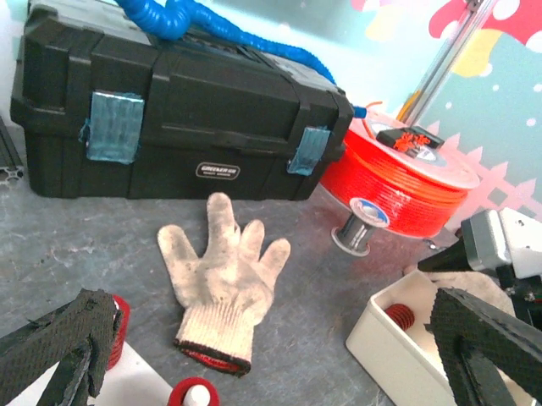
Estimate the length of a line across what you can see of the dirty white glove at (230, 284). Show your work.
True size ≈ 12.0 cm
Opposite edges: (165, 262), (272, 299)
Apparent size = √((272 − 165)² + (299 − 262)²) = 113 px
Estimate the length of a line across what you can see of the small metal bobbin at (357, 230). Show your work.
True size ≈ 8.5 cm
Opposite edges: (345, 251), (374, 204)
Apparent size = √((374 − 345)² + (251 − 204)²) = 55 px
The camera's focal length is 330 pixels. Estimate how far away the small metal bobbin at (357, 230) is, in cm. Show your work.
Depth = focal length × true size ÷ apparent size = 330 × 8.5 ÷ 55 = 51.0 cm
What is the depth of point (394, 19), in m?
0.655
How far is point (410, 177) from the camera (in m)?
0.536
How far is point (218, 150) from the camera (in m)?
0.418
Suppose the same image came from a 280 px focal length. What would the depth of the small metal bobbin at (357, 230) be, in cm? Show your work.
Depth = focal length × true size ÷ apparent size = 280 × 8.5 ÷ 55 = 43.3 cm
